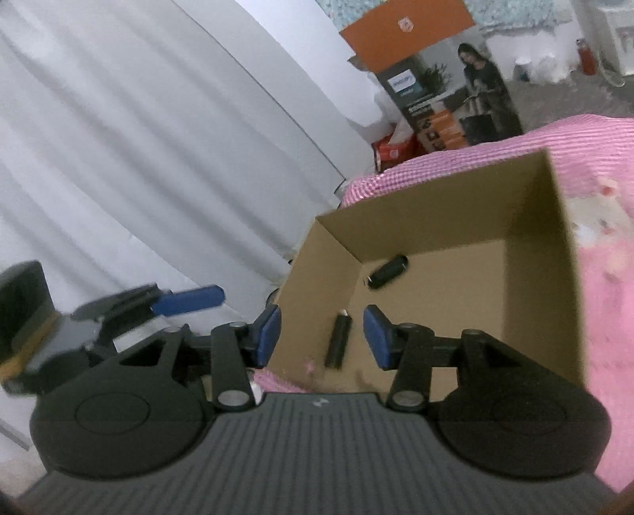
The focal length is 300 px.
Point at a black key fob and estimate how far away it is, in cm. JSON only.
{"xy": [387, 271], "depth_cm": 39.9}
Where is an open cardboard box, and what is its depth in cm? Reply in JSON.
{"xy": [440, 198], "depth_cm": 30.0}
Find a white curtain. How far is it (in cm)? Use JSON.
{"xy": [139, 159], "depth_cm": 100.6}
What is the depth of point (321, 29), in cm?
131.4
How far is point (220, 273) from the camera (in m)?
1.26
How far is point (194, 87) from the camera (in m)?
1.15
